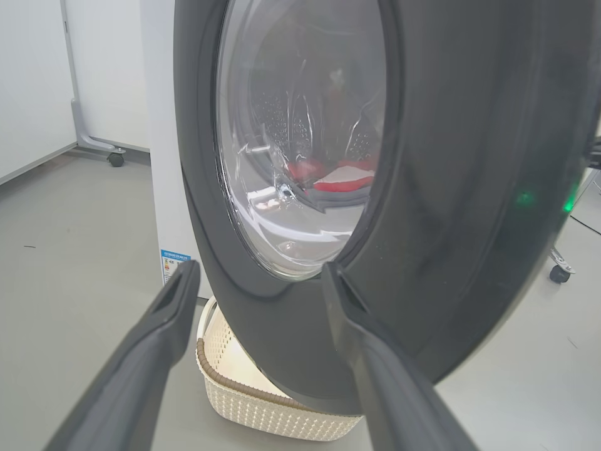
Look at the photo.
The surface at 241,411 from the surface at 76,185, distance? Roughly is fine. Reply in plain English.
distance from the surface at 241,411 to the surface at 76,185 is roughly 39 inches
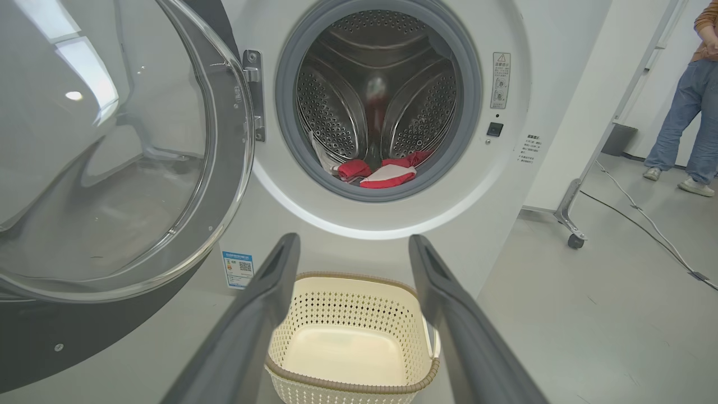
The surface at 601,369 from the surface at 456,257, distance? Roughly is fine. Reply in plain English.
distance from the surface at 601,369 to the surface at 456,257 is roughly 18 inches
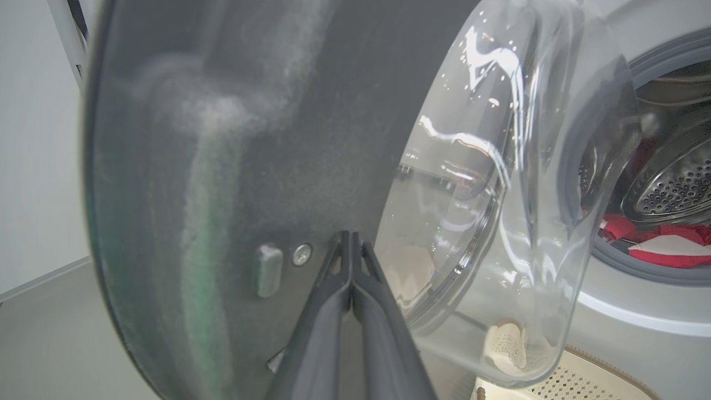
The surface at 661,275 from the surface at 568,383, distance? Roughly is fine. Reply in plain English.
distance from the surface at 661,275 to the surface at 568,383 is roughly 10 inches
